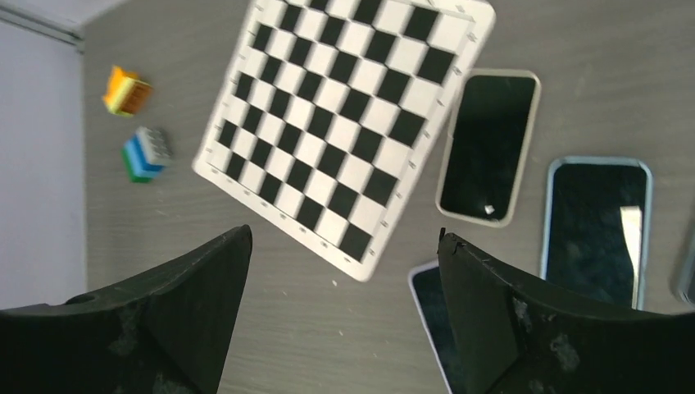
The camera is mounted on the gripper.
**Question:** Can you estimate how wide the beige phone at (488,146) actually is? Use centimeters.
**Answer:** ~7.9 cm.

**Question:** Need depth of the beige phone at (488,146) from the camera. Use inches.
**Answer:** ~14.0 in.

